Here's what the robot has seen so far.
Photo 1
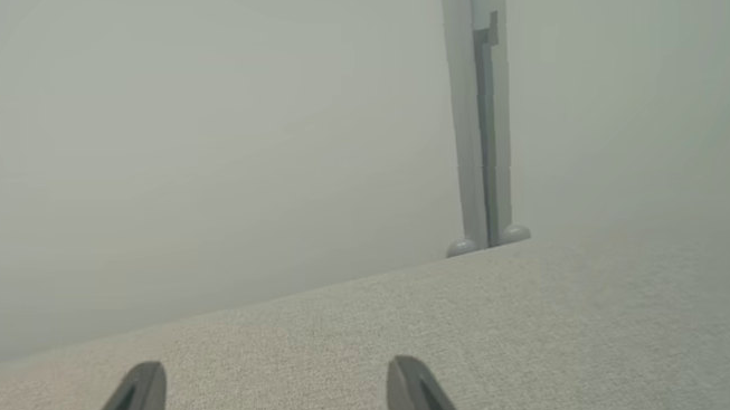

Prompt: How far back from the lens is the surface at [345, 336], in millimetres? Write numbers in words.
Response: Three hundred sixty-three millimetres

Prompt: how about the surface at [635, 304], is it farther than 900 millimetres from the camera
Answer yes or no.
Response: No

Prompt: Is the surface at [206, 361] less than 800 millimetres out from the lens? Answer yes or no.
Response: Yes

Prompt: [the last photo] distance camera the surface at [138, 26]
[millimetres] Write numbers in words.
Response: Six hundred ten millimetres

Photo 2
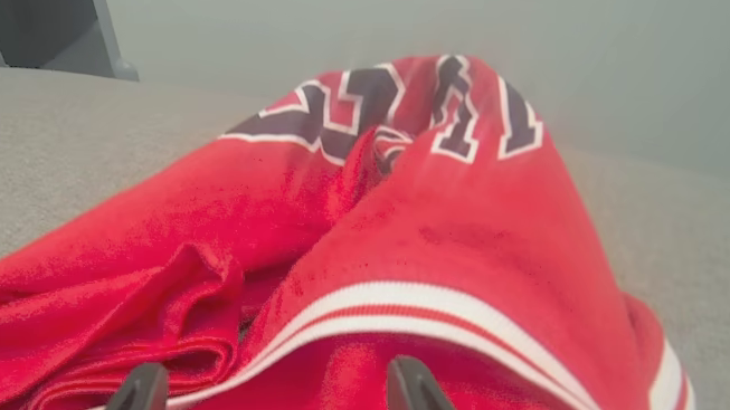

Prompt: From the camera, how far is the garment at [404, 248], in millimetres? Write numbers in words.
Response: One hundred thirty-five millimetres

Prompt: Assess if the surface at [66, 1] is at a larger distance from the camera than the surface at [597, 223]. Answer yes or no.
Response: Yes

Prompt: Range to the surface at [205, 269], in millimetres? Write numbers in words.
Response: One hundred fifty-five millimetres

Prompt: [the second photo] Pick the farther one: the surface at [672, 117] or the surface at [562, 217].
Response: The surface at [672, 117]

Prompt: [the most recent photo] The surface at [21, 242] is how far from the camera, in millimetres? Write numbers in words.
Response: Two hundred thirty-four millimetres

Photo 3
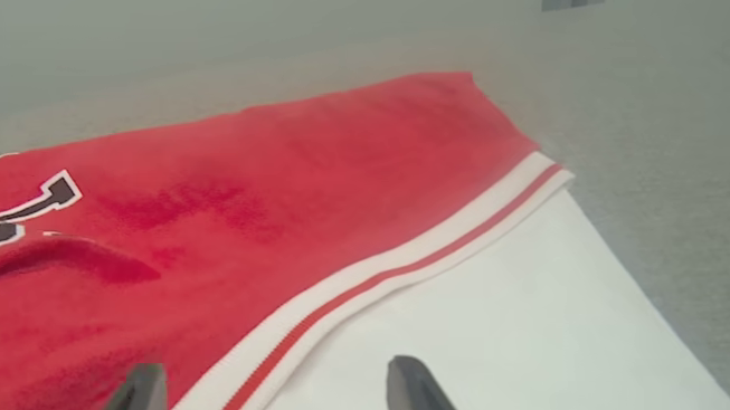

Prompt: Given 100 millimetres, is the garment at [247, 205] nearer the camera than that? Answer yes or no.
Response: No

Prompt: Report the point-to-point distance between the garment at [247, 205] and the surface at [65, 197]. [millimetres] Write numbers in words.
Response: Sixty-one millimetres

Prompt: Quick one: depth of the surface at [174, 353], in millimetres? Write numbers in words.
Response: One hundred thirty-seven millimetres

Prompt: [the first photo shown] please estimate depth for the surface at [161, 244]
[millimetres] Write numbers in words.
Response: Six hundred ninety-eight millimetres

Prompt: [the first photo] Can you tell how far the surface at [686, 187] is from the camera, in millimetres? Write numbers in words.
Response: Seven hundred seventy-three millimetres

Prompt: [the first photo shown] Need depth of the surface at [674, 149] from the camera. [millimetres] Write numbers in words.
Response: Seven hundred fifty-three millimetres

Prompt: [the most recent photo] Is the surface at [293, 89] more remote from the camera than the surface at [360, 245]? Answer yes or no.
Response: Yes

